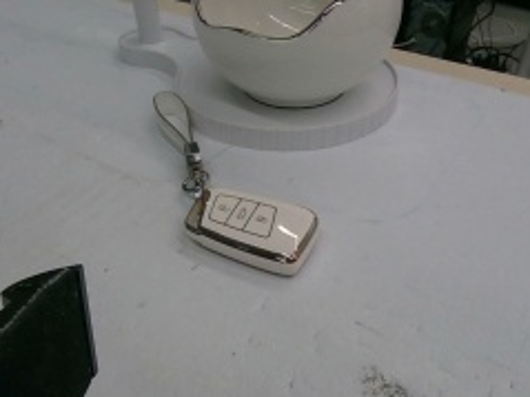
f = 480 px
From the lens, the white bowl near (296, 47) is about 27.0cm away.
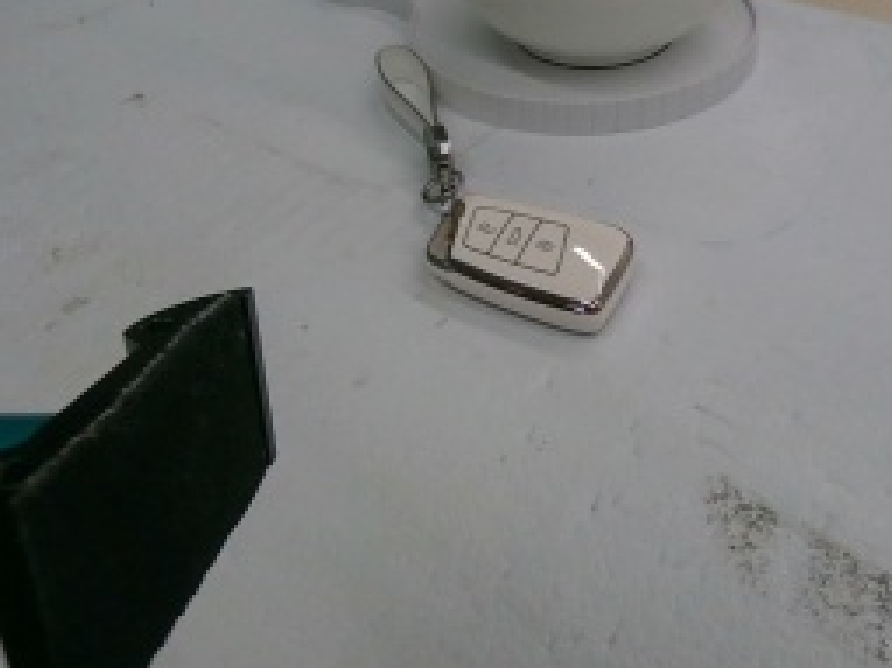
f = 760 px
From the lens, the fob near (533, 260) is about 23.5cm away.
